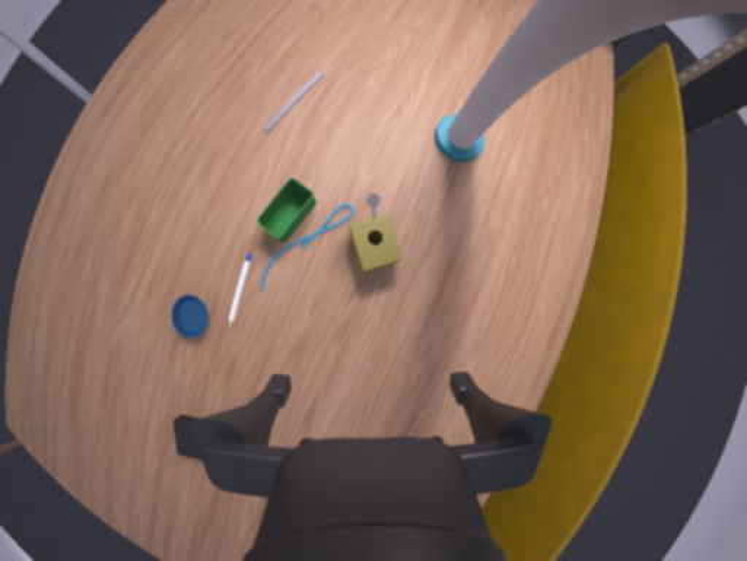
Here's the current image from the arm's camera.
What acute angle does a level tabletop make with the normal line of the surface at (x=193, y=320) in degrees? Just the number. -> 90
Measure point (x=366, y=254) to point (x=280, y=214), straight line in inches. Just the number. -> 6.4
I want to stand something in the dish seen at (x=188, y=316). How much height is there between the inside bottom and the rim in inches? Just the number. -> 0.5
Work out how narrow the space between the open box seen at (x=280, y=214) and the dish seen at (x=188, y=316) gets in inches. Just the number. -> 6.0
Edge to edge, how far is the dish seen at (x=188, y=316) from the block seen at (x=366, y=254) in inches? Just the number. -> 10.0
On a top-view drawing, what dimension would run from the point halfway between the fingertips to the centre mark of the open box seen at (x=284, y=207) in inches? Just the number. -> 7.7
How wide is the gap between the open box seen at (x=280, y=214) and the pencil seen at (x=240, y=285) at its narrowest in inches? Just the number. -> 1.7
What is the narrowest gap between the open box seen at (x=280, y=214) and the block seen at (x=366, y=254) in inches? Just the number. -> 2.8
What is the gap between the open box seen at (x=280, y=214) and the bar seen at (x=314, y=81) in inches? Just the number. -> 4.7
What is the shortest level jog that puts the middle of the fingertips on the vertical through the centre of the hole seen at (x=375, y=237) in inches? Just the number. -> 4.8
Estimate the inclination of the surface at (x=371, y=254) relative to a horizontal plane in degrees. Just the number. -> 0
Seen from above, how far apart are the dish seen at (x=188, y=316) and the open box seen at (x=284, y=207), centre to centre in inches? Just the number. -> 9.2
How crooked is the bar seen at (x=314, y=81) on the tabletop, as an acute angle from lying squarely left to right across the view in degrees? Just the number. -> 55
